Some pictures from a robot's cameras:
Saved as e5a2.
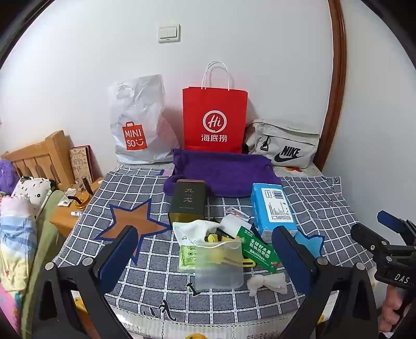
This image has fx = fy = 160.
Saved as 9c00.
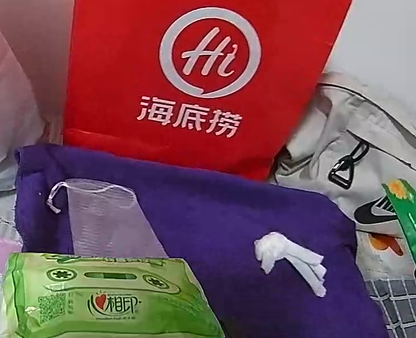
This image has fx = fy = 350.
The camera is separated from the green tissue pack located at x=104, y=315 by 94 mm.
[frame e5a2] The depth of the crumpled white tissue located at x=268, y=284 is 246 mm.
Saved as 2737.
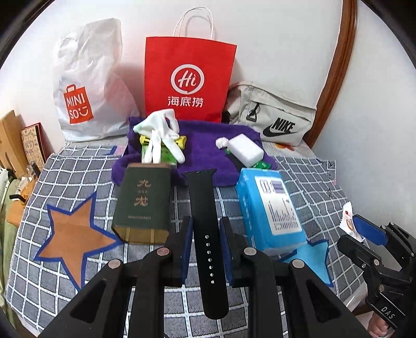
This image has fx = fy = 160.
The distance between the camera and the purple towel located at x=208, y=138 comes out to 438 mm.
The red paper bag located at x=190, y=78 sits 347 mm from the camera.
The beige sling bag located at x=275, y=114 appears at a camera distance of 433 mm.
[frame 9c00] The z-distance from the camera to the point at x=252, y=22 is 273 mm.
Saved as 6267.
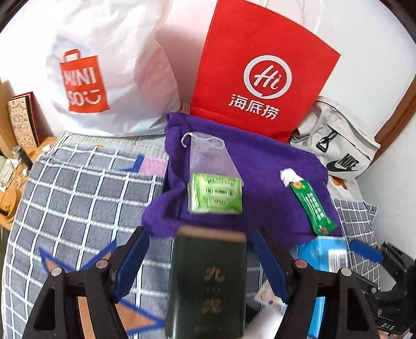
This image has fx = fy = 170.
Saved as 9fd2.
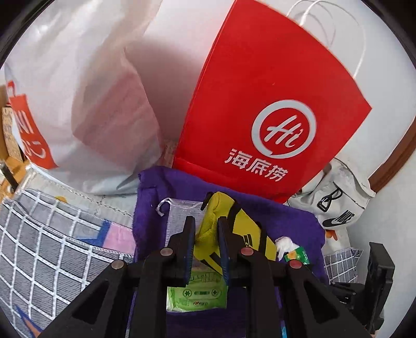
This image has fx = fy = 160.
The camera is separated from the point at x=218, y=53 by 112 mm.
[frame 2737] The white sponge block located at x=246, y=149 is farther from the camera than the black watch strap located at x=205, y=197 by 219 mm.
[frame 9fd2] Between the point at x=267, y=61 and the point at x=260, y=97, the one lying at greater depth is the point at x=260, y=97.
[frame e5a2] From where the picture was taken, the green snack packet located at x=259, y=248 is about 295 mm away.
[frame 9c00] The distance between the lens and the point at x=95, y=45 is 262 mm.
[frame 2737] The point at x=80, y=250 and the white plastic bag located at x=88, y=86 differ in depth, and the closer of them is the point at x=80, y=250.
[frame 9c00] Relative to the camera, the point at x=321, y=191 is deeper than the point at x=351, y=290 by 81 mm.
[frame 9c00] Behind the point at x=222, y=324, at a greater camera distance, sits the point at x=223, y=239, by 238 mm.
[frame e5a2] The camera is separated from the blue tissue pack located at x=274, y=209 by 350 mm.
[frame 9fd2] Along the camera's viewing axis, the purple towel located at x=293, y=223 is 279 mm out.
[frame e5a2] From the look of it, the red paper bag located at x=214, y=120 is 544 mm from the camera.
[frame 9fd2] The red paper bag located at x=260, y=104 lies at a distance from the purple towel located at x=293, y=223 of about 245 mm.
